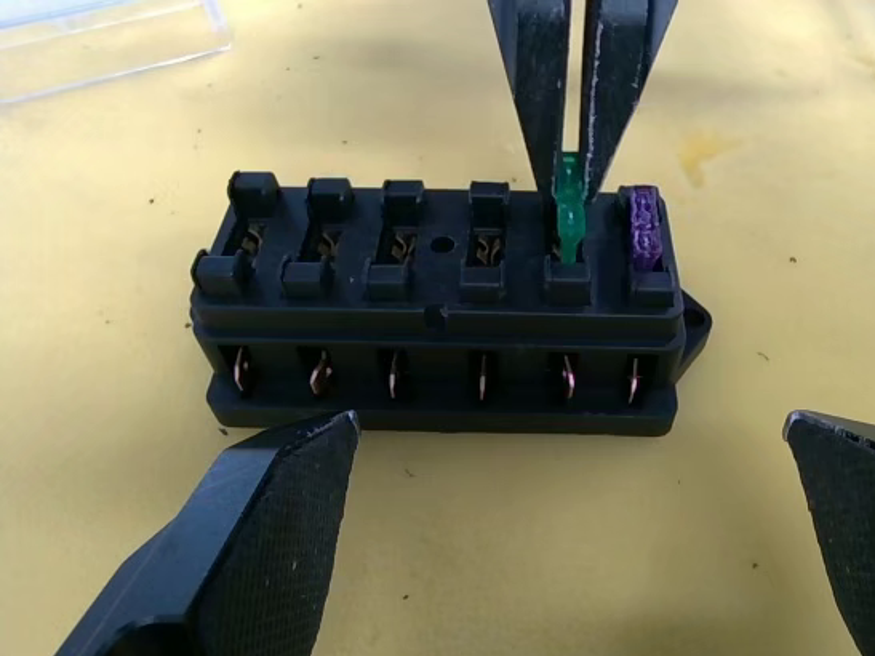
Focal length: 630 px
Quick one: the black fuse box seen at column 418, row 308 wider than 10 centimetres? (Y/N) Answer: N.
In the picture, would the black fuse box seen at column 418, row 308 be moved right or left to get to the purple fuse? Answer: Right.
